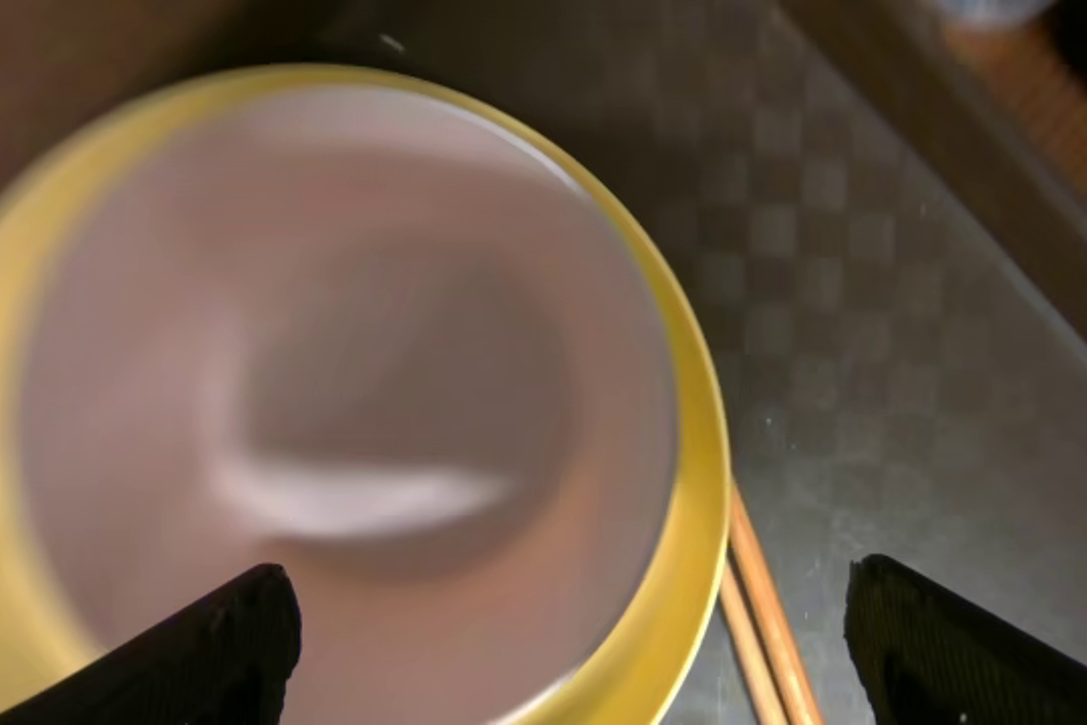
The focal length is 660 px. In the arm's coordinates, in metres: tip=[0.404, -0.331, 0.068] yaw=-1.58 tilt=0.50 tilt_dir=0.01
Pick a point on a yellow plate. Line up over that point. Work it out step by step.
Yellow plate: pixel (3, 641)
Where the gripper would land: (562, 516)
Gap right in the image ≈ -0.128 m
Gap up in the image ≈ -0.029 m
Image right, in the arm's axes = (cos(yaw), sin(yaw)) = (cos(-1.58), sin(-1.58)) = (-0.009, -1.000)
Image up, in the arm's axes = (-sin(yaw), cos(yaw)) = (1.000, -0.009)
Move = gap right × image right + gap up × image up = -0.128 × (-0.009, -1.000) + (-0.029) × (1.000, -0.009) = (-0.028, 0.128) m
Target = tip + move = (0.404, -0.331) + (-0.028, 0.128) = (0.376, -0.203) m
Distance to move = √((-0.028)² + 0.128²) = 0.131 m
Lined up to begin with (within 0.02 m)? 0.131 ≥ 0.02, so no
